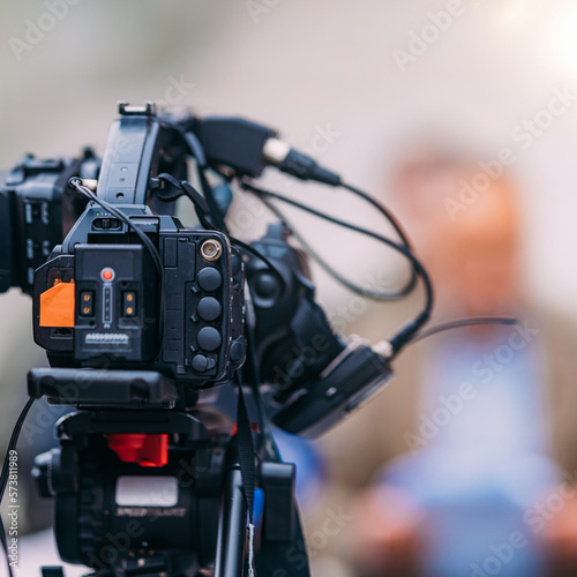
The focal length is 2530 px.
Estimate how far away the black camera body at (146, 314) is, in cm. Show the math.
Opposite edges: (33, 294), (242, 294)
Real size: about 11.5 cm
Apparent size = 242 - 33 = 209 px
Depth = focal length * real size / apparent size = 2530 * 11.5 / 209 = 139.2 cm
